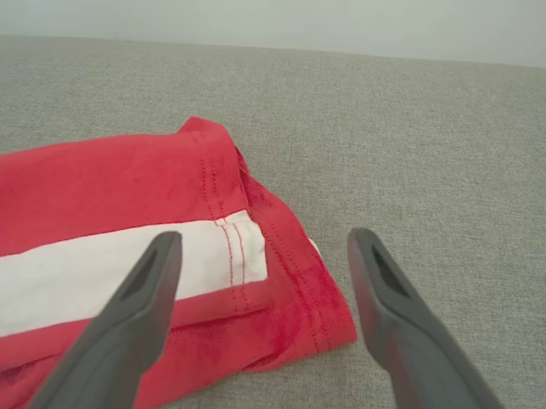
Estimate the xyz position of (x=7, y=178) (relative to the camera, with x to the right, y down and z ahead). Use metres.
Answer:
(-0.122, -0.012, 0.190)

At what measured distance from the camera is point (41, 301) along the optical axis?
6.25 inches

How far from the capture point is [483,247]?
22.4cm

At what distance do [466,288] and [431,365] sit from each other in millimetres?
154

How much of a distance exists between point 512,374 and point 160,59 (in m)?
0.362

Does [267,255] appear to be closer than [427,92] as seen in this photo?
Yes

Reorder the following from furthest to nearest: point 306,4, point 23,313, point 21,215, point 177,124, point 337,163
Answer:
point 306,4 > point 177,124 > point 337,163 > point 21,215 > point 23,313

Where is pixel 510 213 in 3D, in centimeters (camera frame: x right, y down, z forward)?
(14.2, 0.5, 24.3)

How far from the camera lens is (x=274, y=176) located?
259 mm

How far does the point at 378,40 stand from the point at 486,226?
0.384 m

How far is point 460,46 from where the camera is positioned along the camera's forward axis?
0.537m

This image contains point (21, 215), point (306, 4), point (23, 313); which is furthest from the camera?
point (306, 4)

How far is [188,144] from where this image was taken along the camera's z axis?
21.6 cm

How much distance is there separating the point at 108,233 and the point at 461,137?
24.4 cm

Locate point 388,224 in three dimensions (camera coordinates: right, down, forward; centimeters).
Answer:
(6.5, 1.1, 23.2)

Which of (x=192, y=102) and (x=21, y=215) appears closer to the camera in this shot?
(x=21, y=215)

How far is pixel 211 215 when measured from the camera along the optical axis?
19.4cm

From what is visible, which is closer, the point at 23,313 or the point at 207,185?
the point at 23,313

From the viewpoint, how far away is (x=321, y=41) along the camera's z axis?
55.4cm

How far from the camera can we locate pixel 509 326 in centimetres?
19.3

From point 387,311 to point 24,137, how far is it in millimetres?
285

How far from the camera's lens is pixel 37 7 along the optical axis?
0.569 m

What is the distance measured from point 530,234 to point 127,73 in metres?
0.325
